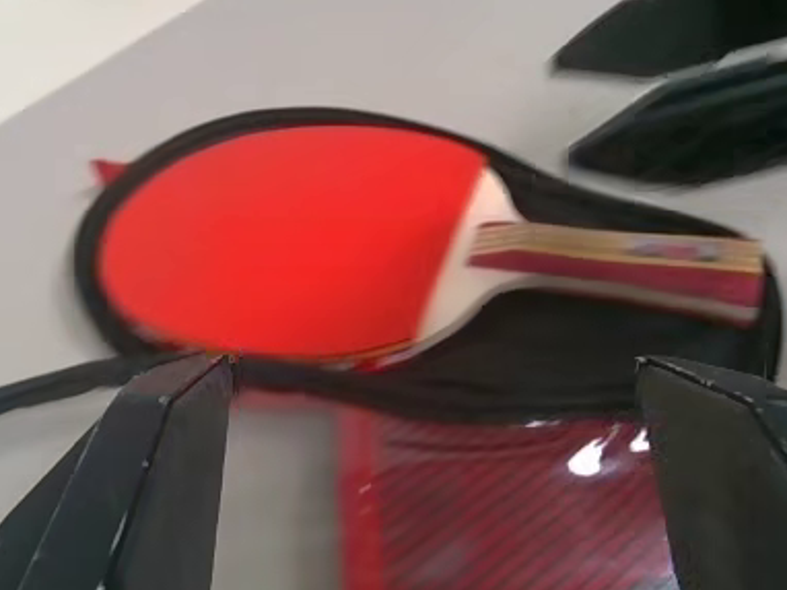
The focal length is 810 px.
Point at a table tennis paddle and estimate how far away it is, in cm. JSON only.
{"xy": [392, 252], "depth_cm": 31.0}
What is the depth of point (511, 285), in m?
0.291
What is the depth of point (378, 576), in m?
0.213
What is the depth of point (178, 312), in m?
0.298
